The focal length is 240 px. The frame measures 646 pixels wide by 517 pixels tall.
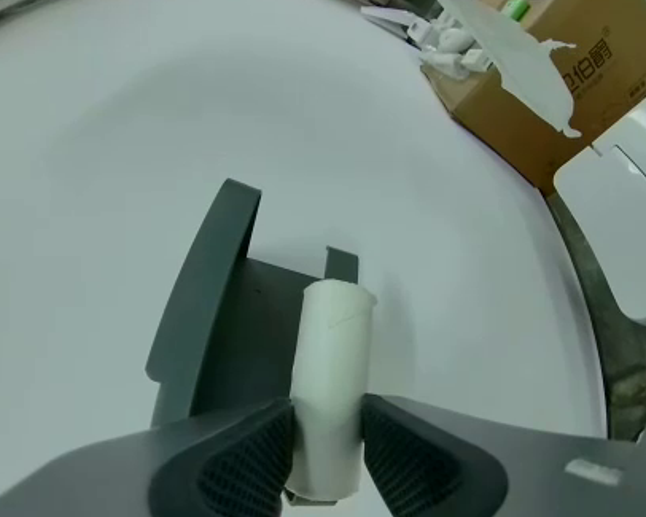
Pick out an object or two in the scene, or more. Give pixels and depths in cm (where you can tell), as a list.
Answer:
- old roll (333, 360): 10.2 cm
- holder (220, 328)

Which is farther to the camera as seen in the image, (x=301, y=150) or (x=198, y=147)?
(x=301, y=150)

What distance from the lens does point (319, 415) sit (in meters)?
0.097

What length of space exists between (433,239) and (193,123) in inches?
14.13

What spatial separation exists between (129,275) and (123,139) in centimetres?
17.9

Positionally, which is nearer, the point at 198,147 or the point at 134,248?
the point at 134,248

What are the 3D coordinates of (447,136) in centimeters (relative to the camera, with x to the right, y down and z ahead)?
(33.4, -33.8, 57.6)

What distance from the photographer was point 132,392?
0.427 ft

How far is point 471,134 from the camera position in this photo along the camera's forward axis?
694mm

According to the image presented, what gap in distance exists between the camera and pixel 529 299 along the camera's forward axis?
0.376 meters

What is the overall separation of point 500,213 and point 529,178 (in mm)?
484

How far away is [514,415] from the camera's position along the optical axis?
0.242 m

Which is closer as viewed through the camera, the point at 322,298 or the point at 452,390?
the point at 322,298

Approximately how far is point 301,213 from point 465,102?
730mm

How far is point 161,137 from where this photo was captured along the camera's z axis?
24.0cm

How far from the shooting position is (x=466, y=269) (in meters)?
0.330

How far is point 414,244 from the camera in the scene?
1.007ft

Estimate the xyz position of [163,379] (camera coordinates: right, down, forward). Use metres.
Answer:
(-0.063, 0.046, 0.077)
